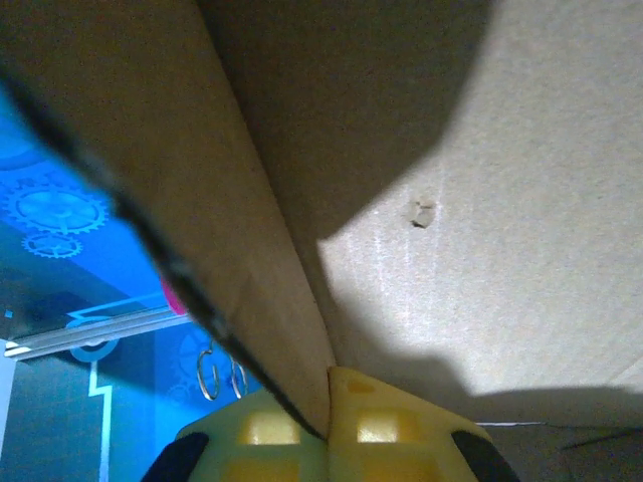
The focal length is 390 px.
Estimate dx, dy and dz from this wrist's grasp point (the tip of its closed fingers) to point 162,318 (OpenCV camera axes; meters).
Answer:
(-0.361, 0.131, 0.784)

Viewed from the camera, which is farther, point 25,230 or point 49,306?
point 49,306

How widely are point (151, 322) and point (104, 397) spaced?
18.1cm

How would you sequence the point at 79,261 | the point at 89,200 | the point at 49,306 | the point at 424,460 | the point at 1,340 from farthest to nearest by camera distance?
the point at 1,340
the point at 49,306
the point at 79,261
the point at 89,200
the point at 424,460

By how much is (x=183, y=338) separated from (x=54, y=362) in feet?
1.008

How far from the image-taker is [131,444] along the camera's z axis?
79.5 cm

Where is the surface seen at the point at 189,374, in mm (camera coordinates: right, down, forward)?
(-288, 278, 843)

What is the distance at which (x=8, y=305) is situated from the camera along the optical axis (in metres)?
0.753

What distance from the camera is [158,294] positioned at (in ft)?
2.749

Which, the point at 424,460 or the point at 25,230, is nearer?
the point at 424,460

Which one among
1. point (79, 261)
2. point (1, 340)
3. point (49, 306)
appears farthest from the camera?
point (1, 340)

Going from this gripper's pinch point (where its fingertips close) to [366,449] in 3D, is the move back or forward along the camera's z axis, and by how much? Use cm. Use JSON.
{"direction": "back", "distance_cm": 3.3}

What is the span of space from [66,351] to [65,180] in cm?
58.2

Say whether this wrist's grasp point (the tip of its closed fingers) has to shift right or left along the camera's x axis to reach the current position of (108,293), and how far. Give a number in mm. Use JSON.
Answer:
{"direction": "left", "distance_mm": 438}

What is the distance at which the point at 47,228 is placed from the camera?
57.6cm

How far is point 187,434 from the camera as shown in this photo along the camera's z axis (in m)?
0.064

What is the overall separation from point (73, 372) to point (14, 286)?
275mm

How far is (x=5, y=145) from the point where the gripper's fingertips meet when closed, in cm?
51.3

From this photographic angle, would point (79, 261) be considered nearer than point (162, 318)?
Yes

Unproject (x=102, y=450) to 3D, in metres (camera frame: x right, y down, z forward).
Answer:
(-0.450, 0.421, 0.796)

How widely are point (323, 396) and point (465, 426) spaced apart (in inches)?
0.98

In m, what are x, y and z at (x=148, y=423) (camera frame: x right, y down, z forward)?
(-0.363, 0.370, 0.809)

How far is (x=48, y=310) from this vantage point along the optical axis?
80.8 cm

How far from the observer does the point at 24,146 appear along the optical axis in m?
0.440

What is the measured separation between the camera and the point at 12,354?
0.888 metres

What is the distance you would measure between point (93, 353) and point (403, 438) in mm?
1001

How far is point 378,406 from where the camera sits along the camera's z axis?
0.073m
